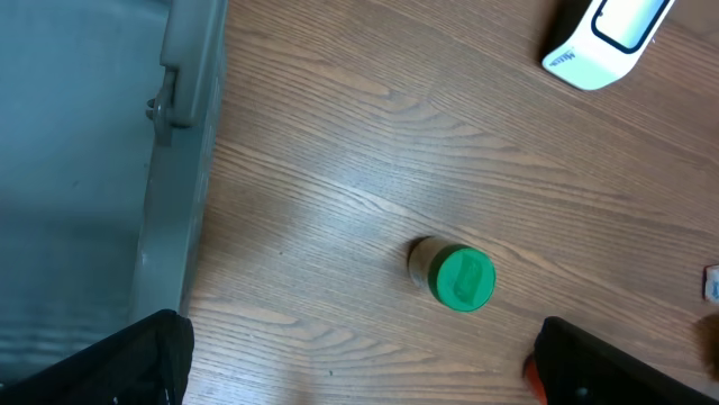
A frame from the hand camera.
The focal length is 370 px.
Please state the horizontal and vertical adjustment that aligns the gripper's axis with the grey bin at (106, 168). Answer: left by 10.0 inches; down by 2.1 inches
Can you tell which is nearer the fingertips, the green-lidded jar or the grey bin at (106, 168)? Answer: green-lidded jar
